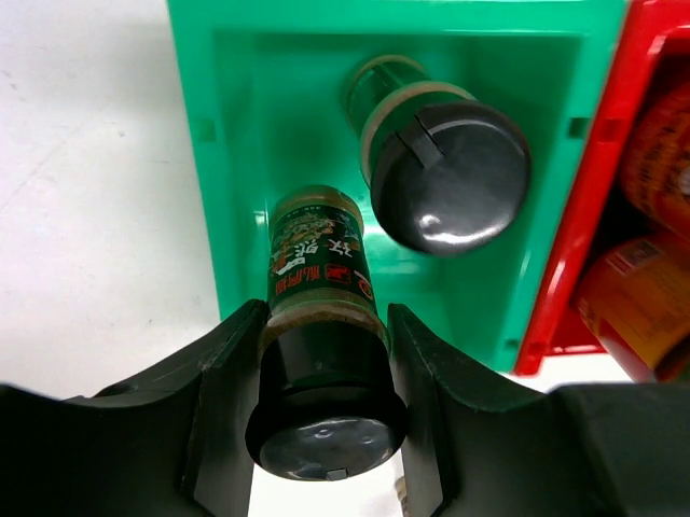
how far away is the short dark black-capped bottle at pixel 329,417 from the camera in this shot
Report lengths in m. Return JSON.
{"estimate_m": 0.094}
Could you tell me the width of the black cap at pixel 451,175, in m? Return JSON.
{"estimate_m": 0.038}
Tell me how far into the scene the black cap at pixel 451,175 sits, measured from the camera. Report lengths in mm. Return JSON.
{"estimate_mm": 99}
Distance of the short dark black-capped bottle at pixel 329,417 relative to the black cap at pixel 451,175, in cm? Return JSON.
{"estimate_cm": 6.2}
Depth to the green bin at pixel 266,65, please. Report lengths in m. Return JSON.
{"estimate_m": 0.179}
